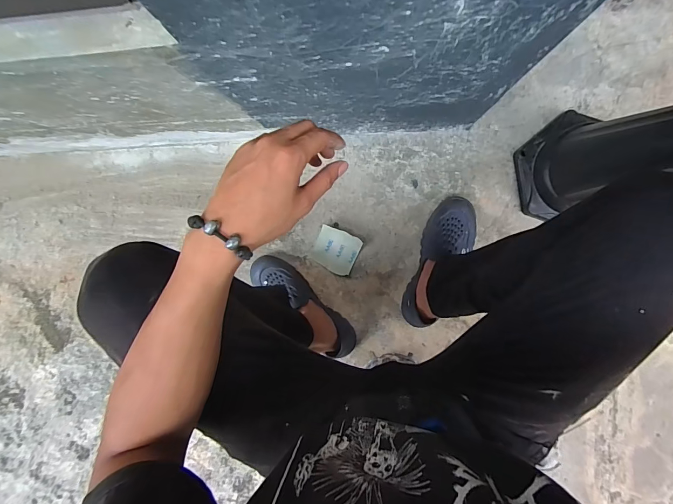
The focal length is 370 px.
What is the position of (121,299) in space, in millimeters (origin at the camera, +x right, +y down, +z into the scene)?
(-244, 54, 415)

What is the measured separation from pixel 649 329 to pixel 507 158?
52.3 centimetres

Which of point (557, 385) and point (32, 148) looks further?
point (32, 148)

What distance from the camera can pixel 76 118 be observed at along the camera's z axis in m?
0.615

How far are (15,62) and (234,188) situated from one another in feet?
0.983

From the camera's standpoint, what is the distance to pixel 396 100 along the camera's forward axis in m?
0.570

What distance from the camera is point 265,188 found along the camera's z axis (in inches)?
12.44

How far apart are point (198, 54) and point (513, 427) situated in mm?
561

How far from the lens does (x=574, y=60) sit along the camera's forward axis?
771 millimetres

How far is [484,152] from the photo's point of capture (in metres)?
0.793

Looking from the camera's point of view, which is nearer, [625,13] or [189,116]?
[189,116]

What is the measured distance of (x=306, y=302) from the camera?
75.9cm

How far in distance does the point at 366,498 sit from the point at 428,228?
57.7cm

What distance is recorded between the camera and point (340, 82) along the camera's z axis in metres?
0.493

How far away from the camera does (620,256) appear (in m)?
0.345

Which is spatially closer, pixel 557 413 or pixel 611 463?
pixel 557 413

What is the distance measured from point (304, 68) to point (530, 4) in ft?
0.787

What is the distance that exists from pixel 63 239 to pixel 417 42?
0.900 meters

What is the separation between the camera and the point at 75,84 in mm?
460

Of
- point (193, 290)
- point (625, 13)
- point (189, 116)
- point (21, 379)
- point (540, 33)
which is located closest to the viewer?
point (193, 290)

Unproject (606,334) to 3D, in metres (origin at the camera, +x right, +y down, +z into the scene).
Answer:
(0.270, 0.083, 0.365)

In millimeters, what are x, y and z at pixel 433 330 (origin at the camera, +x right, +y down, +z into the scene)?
(220, 179, 829)

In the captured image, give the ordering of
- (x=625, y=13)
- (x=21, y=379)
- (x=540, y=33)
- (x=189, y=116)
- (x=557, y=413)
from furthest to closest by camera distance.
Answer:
(x=21, y=379)
(x=625, y=13)
(x=189, y=116)
(x=557, y=413)
(x=540, y=33)
